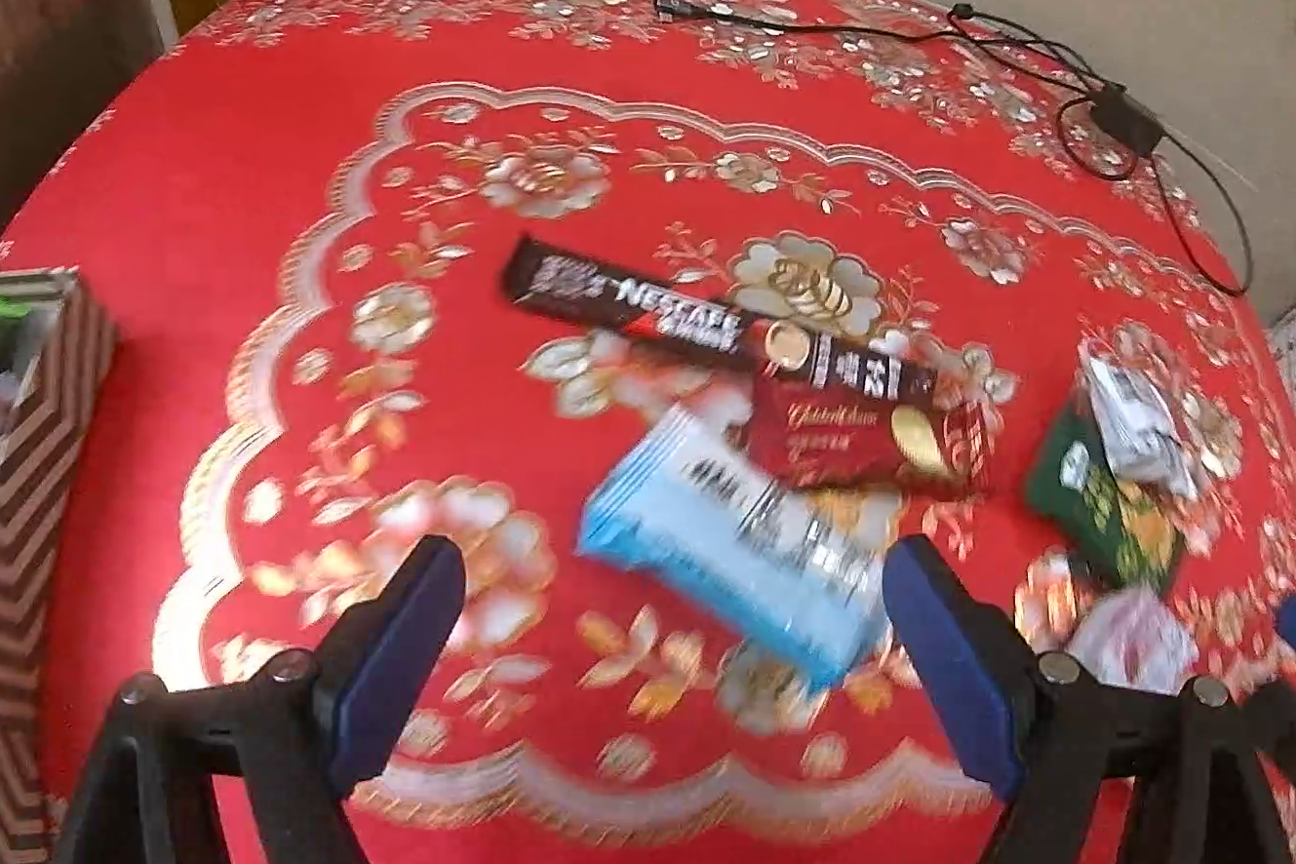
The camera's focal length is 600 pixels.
Ranking the light-blue packet at (683, 509) and the green cookie packet at (1127, 540) by depth, the farther comes out as the green cookie packet.
